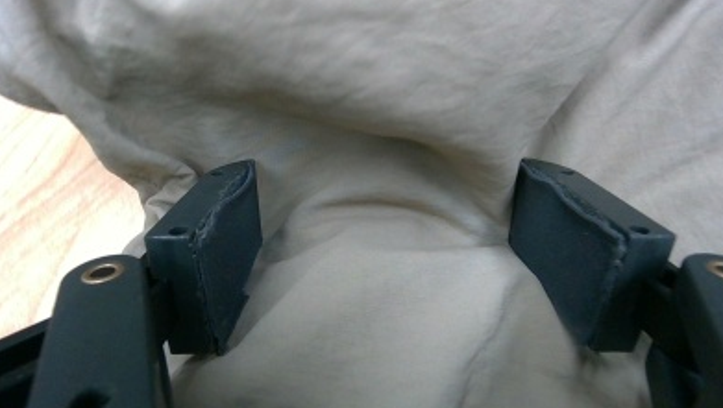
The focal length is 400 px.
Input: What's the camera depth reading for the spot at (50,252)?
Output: The spot at (50,252) sits about 11.3 cm away.
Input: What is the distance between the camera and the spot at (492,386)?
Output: About 8.5 cm.
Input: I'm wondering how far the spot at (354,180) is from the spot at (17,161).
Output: ~11.2 cm
